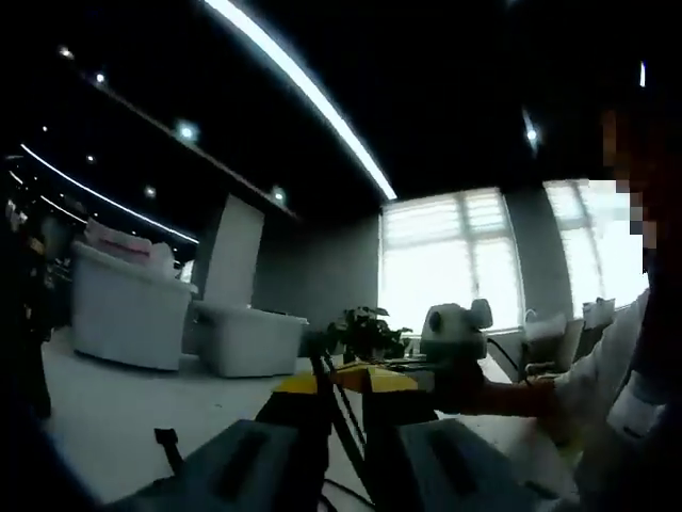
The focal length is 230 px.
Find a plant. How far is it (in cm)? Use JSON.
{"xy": [360, 331], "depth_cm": 96.8}
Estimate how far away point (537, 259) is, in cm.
184.3
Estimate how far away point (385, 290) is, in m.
2.708
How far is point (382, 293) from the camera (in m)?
2.700
